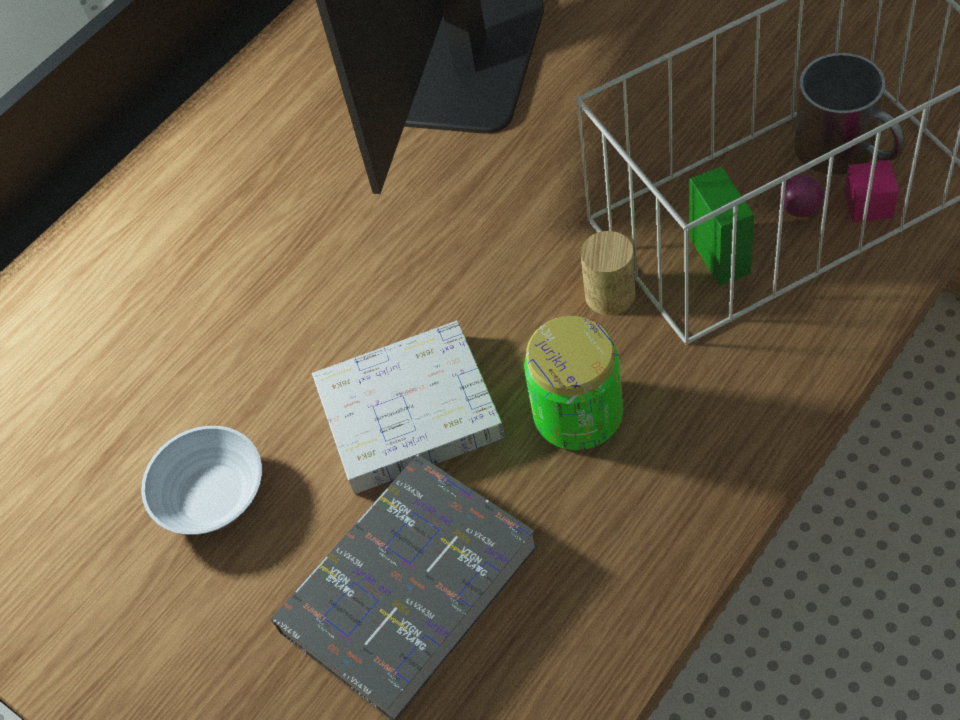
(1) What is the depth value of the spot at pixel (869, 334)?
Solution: Its depth is about 1.28 m.
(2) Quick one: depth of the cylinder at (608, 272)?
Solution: I'd say 1.27 m.
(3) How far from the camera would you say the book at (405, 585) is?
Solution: About 1.16 m from the camera.
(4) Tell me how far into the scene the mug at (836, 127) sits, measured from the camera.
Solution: Somewhere near 1.33 m.
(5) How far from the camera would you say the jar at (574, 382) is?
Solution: Around 1.16 m.
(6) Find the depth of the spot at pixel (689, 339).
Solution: It's about 1.29 m away.
